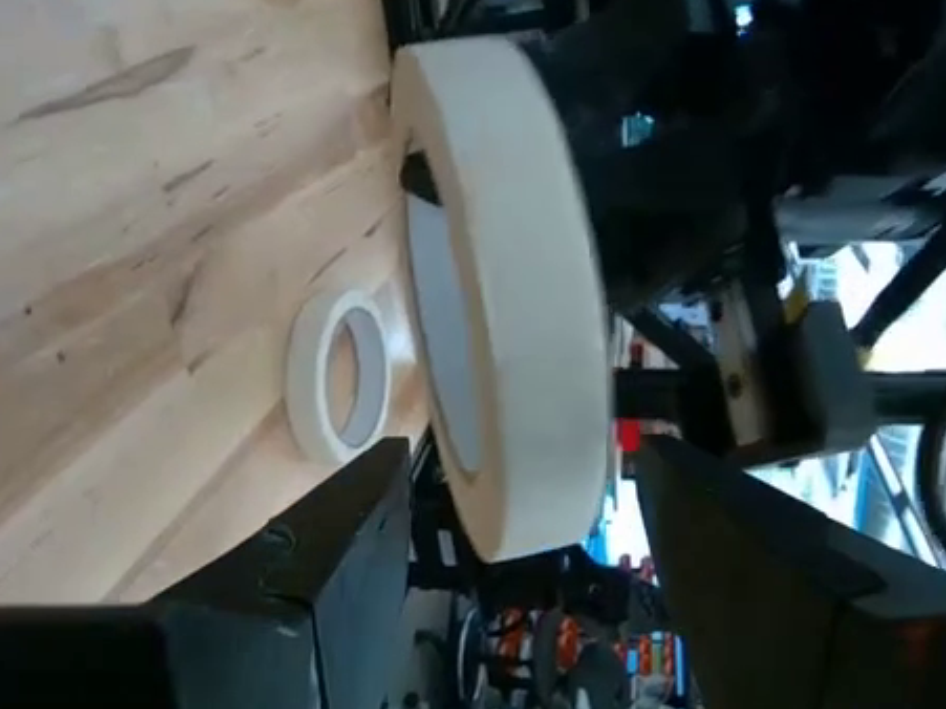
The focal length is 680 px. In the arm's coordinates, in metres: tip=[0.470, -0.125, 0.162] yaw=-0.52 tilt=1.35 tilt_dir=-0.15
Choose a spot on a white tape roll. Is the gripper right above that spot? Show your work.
White tape roll: at (508, 296)
Where the gripper would land: (523, 467)
Error right in the picture ≈ -0.007 m
Error up in the picture ≈ 0.027 m
Picture right, in the arm's axes = (cos(yaw), sin(yaw)) = (cos(-0.52), sin(-0.52)) = (0.868, -0.497)
Picture up, in the arm's axes = (-sin(yaw), cos(yaw)) = (0.497, 0.868)
Move = error right · picture right + error up · picture up = -0.007 · (0.868, -0.497) + 0.027 · (0.497, 0.868) = (0.007, 0.027) m
New position = tip + move = (0.470, -0.125) + (0.007, 0.027) = (0.477, -0.098) m
Distance to move = √(0.007² + 0.027²) = 0.028 m
Lined up (within 0.02 m)? 0.028 ≥ 0.02, so no
